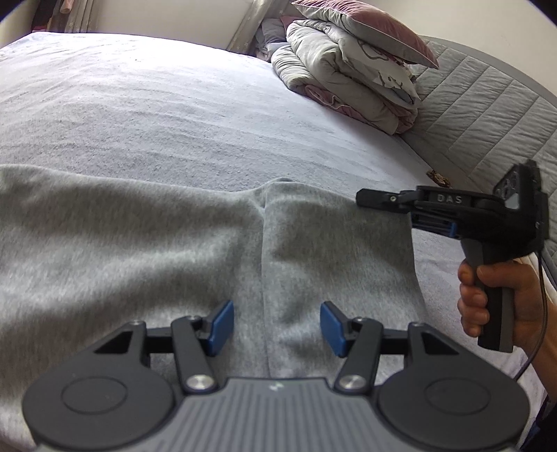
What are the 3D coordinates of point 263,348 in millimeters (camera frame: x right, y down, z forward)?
(-8, 62, 146)

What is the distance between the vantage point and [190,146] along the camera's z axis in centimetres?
28.3

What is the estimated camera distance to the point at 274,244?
187 millimetres

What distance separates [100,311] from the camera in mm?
108

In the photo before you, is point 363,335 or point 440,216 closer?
point 363,335

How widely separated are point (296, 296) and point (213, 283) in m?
0.053

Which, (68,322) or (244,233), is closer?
(68,322)

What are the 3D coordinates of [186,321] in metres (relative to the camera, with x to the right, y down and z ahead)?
(-0.037, 0.031, 0.099)

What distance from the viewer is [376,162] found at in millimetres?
540

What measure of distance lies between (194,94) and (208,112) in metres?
0.094

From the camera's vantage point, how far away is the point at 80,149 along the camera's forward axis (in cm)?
20.0

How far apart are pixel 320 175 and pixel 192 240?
0.242m

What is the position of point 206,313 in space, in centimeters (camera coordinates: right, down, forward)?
(-4.0, 4.0, 14.3)

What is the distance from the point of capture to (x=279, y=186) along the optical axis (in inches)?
8.48

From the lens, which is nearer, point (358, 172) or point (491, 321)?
point (491, 321)

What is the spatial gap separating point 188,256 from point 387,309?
15.7 centimetres

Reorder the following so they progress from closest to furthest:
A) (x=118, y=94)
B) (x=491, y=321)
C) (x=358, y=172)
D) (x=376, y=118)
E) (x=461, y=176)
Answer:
(x=491, y=321) → (x=118, y=94) → (x=358, y=172) → (x=461, y=176) → (x=376, y=118)

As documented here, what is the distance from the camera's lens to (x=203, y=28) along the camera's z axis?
1.590 metres

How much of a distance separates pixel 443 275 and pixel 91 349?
15.53 inches

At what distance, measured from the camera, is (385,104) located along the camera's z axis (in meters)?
0.831

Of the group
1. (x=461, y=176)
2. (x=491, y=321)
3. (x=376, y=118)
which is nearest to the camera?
(x=491, y=321)

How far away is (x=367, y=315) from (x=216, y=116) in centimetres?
36.3

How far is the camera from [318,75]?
72.6 cm
